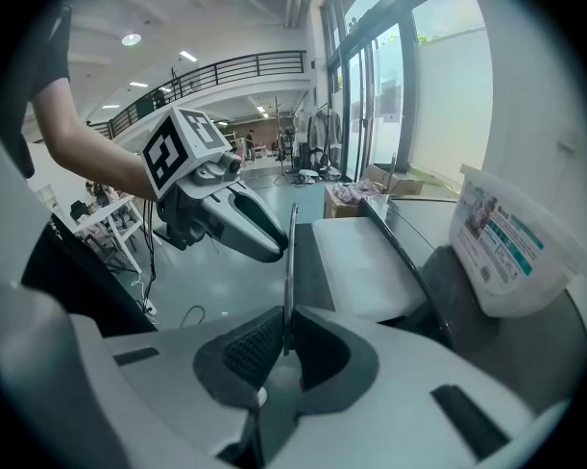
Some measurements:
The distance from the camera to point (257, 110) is 3.50m.
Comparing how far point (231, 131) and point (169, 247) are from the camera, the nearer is point (169, 247).
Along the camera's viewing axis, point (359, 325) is 0.07m out.
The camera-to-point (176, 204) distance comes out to 0.11m.
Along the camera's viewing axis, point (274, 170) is 3.70m out.
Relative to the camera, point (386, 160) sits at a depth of 1.57m.
